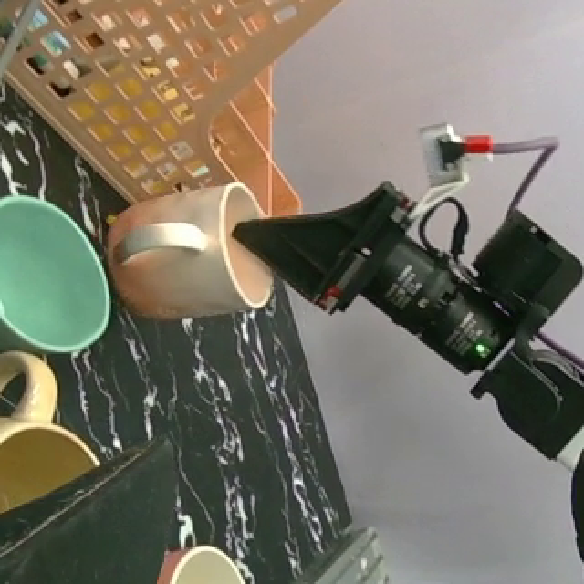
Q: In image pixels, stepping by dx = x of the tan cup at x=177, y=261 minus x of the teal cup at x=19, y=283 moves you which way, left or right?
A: Right.
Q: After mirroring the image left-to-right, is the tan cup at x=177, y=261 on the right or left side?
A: Right.
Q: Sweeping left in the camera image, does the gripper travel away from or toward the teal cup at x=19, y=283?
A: Toward.
